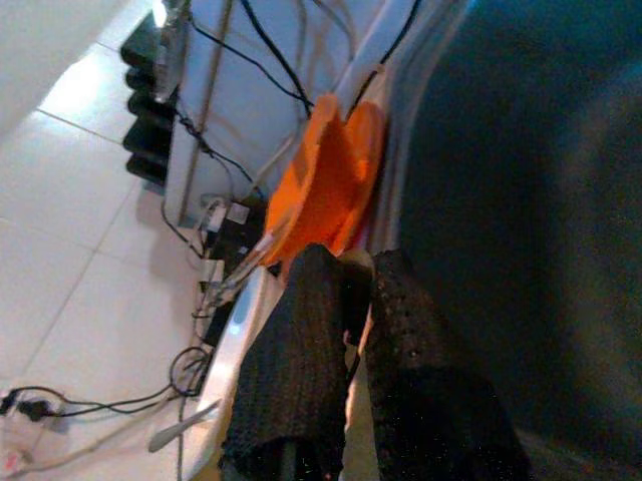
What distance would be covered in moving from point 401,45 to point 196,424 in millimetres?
425

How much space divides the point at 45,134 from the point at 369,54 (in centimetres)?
86.4

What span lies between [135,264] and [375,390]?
93.8 cm

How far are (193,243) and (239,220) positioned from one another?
24.4cm

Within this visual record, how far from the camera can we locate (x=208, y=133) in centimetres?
65.5

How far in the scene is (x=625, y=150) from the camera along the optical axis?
0.322m

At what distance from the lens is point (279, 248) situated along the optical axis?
342 mm

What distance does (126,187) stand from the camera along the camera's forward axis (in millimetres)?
968

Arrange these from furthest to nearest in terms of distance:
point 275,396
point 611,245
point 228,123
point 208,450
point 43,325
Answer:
1. point 43,325
2. point 228,123
3. point 611,245
4. point 208,450
5. point 275,396

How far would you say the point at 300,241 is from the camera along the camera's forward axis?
0.347 m

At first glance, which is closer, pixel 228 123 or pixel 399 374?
pixel 399 374

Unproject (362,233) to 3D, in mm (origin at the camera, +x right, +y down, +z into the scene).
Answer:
(39, 1, 329)

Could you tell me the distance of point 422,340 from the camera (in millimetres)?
64

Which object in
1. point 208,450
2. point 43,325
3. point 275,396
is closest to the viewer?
point 275,396

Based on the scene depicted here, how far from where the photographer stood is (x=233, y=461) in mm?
56

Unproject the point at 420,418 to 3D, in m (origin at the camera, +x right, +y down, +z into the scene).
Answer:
(0.016, 0.028, 0.060)

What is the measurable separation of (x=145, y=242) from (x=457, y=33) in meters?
0.820

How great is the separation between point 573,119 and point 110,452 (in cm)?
91.9

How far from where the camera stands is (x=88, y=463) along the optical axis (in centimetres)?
75.4

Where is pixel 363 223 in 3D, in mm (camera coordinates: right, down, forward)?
(40, -8, 333)

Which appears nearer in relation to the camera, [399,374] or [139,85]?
[399,374]

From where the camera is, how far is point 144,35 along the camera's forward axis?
62.5 cm

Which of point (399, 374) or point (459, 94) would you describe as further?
point (459, 94)
